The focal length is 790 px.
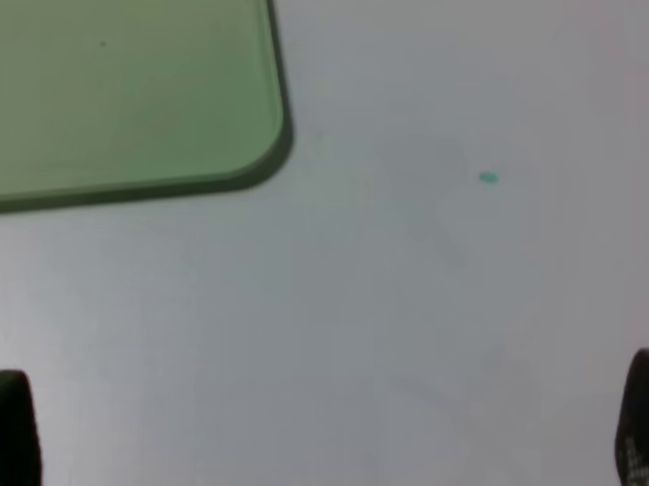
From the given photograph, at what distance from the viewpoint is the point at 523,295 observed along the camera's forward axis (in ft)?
1.206

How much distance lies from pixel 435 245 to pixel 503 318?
0.045 meters

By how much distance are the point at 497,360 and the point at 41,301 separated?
0.206m

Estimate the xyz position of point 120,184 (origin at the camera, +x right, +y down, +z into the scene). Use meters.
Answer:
(-0.098, -0.028, 0.377)

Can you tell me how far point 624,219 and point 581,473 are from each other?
12.1 centimetres

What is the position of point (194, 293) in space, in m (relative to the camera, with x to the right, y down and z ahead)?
(-0.059, 0.023, 0.361)

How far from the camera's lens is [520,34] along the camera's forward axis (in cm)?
42.2

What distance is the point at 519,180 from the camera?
39.0 centimetres

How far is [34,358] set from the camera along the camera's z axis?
34.6 cm

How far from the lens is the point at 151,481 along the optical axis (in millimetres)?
330

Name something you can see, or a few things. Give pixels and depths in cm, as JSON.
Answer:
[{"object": "tray", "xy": [69, 41], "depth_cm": 40.5}]

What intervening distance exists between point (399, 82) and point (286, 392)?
0.169 metres

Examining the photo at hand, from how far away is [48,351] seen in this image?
34.8 cm

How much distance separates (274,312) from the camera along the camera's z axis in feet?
1.178

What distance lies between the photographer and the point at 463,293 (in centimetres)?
36.6
